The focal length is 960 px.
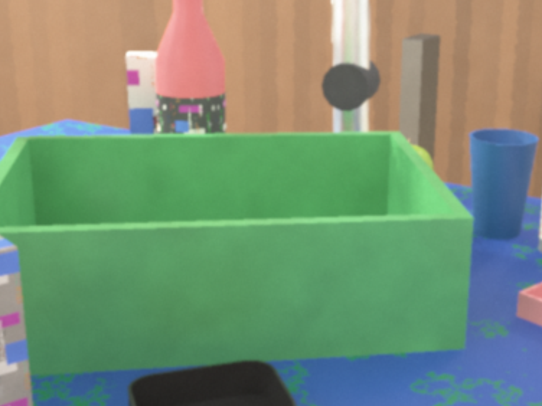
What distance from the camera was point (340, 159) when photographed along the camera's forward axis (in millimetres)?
1054

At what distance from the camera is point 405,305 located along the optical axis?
0.80 m

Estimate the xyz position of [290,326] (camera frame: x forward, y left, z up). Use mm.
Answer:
(794, -16, -101)

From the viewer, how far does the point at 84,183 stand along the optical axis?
1.04 m

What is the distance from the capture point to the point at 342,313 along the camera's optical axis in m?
0.80

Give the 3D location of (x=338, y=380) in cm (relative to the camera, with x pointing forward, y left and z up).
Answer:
(76.7, -5.4, -14.2)

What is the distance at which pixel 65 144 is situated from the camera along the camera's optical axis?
3.369 ft

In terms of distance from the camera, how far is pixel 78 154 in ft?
3.38

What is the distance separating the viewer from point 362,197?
42.12 inches

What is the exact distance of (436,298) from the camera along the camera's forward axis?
79.8cm

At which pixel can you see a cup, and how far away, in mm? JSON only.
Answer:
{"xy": [500, 180], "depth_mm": 1046}
